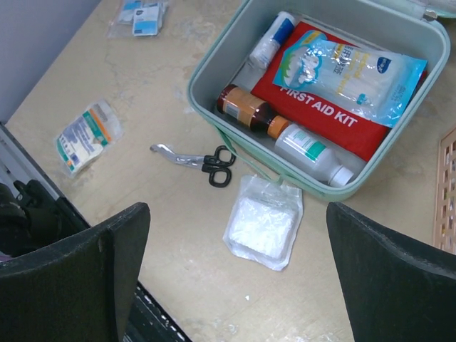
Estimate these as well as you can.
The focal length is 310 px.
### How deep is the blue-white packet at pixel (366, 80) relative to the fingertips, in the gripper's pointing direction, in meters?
about 0.253m

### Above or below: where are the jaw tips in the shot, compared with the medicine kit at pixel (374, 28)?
below

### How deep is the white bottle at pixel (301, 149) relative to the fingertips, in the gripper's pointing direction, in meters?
about 0.180m

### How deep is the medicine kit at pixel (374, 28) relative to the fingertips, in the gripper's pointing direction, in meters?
about 0.309m

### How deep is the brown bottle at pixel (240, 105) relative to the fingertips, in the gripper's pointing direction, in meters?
about 0.250m

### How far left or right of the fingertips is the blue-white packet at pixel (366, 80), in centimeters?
15.9cm right

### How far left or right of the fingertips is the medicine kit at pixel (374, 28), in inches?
6.8in right

